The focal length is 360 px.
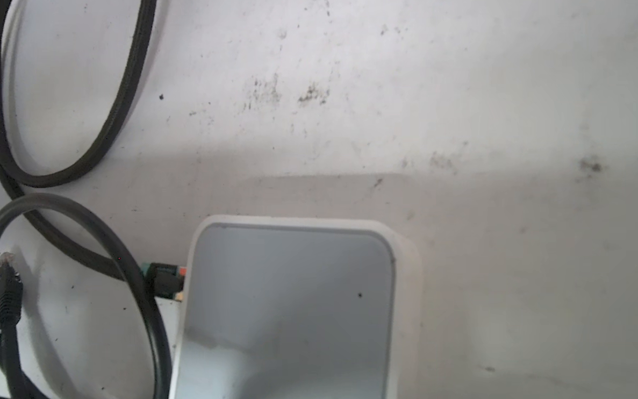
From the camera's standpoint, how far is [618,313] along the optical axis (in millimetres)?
81

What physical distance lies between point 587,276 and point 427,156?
49 millimetres

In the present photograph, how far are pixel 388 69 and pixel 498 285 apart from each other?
6.9cm

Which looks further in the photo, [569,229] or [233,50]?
[233,50]

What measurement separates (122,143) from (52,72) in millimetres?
90

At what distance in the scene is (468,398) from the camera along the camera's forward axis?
0.296 feet

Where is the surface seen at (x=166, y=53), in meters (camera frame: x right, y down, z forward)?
(-0.070, -0.062, 0.173)

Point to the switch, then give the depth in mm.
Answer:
[286, 314], 93 mm

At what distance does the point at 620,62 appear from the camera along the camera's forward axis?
92 millimetres

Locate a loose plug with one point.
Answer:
(4, 280)

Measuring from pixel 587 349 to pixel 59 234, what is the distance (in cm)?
21.7

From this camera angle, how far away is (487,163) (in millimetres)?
100

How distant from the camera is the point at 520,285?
90 millimetres

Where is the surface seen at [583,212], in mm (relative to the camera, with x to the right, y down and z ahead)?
(64, 3, 88)

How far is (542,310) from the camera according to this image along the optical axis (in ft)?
0.29

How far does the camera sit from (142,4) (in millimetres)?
176

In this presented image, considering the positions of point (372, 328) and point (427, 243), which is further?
point (427, 243)

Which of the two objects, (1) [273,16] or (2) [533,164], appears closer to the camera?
(2) [533,164]

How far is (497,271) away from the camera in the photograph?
9.3 cm
